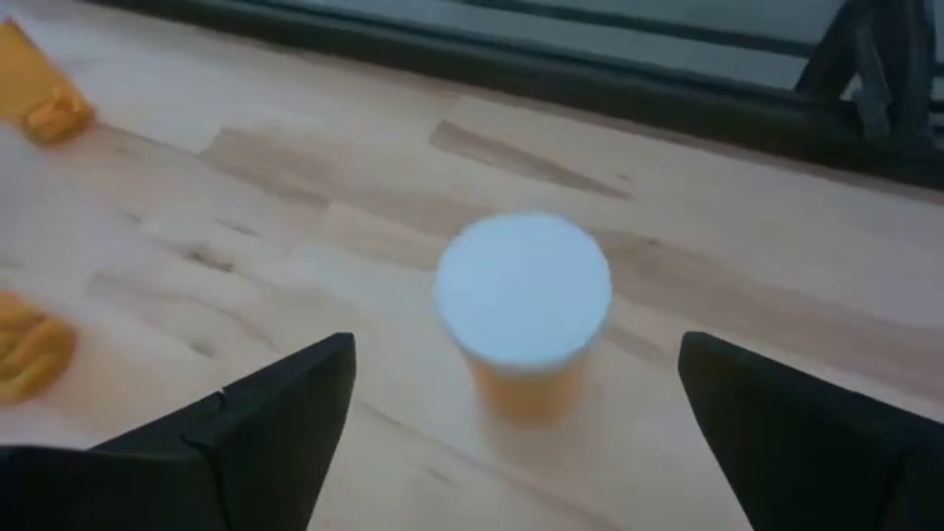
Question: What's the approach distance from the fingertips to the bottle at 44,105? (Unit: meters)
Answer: 0.182 meters

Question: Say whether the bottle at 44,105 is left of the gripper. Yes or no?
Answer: Yes

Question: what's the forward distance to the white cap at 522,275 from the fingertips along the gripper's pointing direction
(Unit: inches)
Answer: 0.7 inches

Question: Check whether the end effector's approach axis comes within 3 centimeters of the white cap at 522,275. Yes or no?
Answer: Yes

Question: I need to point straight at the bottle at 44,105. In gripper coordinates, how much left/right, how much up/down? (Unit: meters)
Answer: Left: 0.249 meters and up: 0.048 meters

